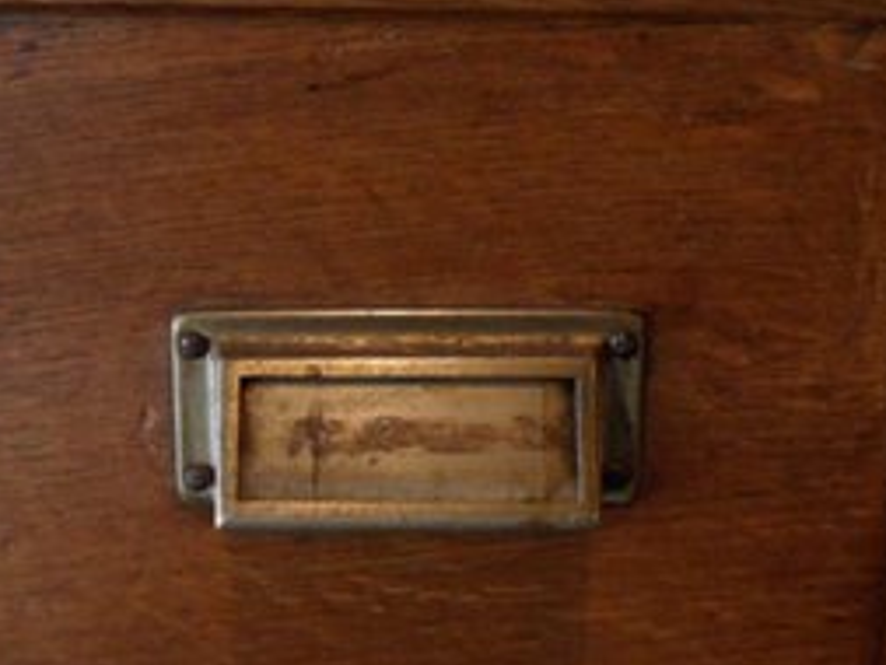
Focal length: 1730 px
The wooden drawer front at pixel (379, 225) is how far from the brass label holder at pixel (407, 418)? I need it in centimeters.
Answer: 3.5 centimeters
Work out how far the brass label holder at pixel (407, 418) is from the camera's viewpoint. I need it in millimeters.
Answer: 315 millimeters
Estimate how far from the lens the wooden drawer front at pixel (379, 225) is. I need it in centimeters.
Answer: 31.2 centimeters
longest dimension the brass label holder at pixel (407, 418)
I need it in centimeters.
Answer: 8.4 centimeters
